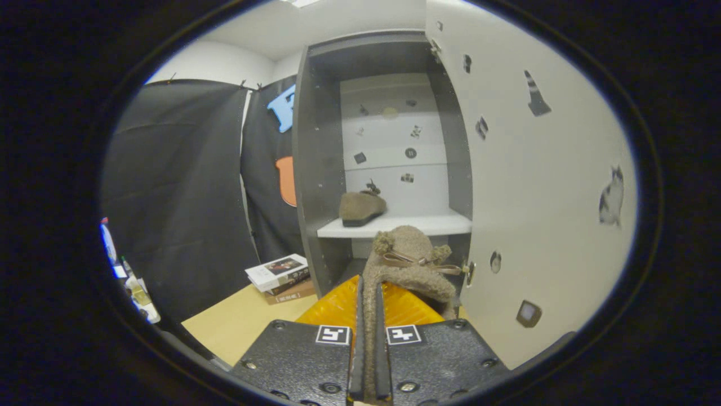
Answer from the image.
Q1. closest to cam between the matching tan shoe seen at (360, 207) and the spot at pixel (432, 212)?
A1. The matching tan shoe seen at (360, 207)

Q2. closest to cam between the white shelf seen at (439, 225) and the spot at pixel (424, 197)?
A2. The white shelf seen at (439, 225)

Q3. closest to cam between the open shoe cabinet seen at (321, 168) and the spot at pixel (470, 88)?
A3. The spot at pixel (470, 88)

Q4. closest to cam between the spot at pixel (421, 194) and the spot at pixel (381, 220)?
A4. The spot at pixel (381, 220)

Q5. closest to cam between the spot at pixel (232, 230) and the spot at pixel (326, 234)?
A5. The spot at pixel (326, 234)

